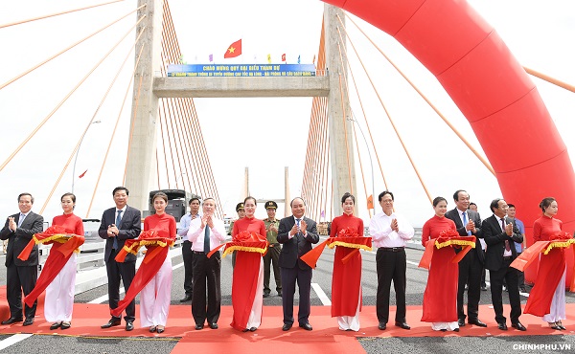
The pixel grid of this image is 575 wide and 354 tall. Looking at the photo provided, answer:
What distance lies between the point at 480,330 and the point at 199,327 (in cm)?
325

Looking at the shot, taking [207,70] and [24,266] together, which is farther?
[207,70]

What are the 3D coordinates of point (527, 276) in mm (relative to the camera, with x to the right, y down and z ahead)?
(4278, 1768, 7691)

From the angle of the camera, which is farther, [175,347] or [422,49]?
[422,49]

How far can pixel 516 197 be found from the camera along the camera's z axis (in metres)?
7.23

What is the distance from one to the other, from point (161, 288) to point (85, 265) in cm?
816

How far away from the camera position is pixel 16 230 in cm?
523

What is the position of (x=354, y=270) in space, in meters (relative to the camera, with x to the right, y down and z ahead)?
(0.81, 1.13, 5.23)

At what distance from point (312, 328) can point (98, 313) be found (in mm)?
3001

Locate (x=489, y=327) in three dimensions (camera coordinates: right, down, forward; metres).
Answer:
(2.40, 1.79, 5.13)

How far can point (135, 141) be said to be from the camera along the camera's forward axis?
60.1 ft

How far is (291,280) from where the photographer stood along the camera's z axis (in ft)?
17.0

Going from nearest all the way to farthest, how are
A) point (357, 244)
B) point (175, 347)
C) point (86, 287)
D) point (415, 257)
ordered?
point (175, 347)
point (357, 244)
point (86, 287)
point (415, 257)

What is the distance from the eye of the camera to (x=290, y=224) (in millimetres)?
5270

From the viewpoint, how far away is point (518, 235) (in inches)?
207

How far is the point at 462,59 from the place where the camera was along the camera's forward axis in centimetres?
682

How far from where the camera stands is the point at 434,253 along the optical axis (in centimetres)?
525

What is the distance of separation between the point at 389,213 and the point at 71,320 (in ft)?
13.7

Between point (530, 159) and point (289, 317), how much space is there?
15.2 feet

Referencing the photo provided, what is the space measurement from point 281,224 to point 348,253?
0.88m

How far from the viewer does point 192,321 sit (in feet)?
17.9

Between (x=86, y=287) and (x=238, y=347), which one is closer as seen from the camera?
(x=238, y=347)

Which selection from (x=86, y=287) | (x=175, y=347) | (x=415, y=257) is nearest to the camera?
(x=175, y=347)
